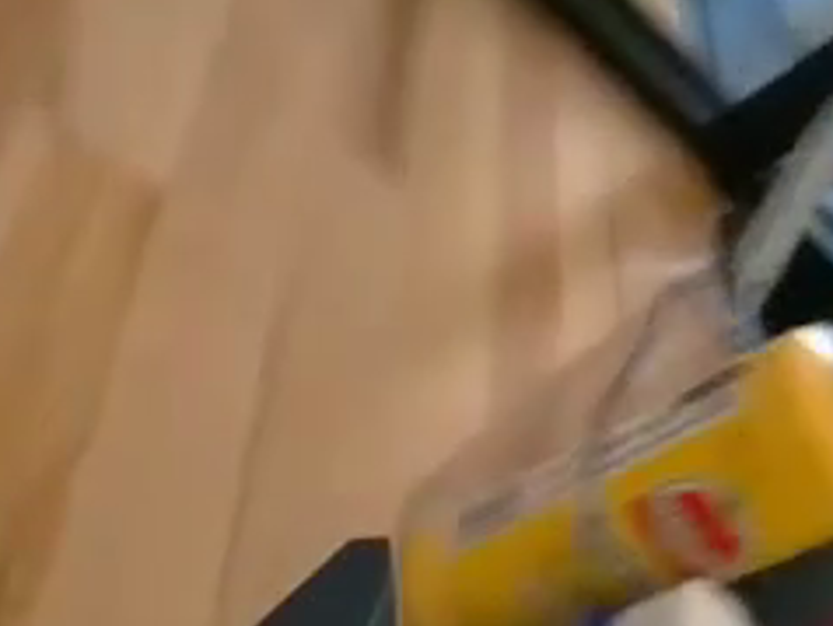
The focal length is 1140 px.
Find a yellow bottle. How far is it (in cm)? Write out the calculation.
Location: (736, 480)
Edges: (656, 414), (724, 579)
Size in the image = sqrt((724 - 656)^2 + (579 - 414)^2) = 178 px
Physical size ≈ 4.4 cm
Distance from the camera = focal length * physical size / size in the image = 1140 * 4.4 / 178 = 28.2 cm
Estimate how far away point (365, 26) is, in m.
0.474
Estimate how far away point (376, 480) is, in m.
0.355
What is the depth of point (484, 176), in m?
0.492
